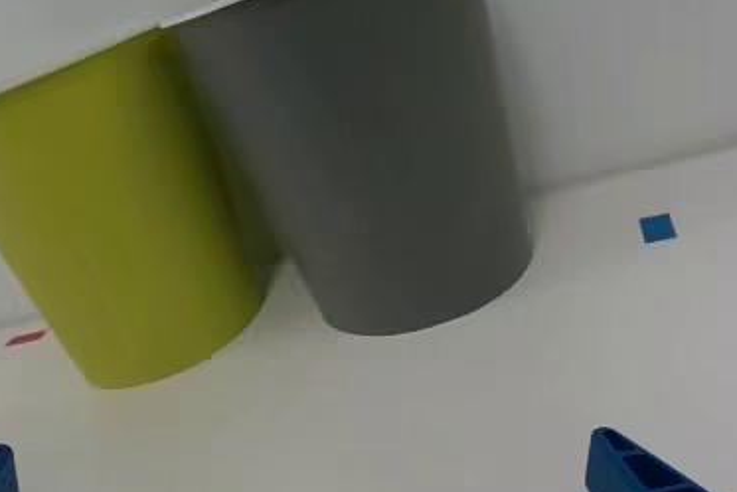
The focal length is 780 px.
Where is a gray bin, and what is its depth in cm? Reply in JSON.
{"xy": [376, 125], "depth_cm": 43.3}
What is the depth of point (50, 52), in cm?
65.2
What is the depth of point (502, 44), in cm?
57.5
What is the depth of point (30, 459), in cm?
52.2
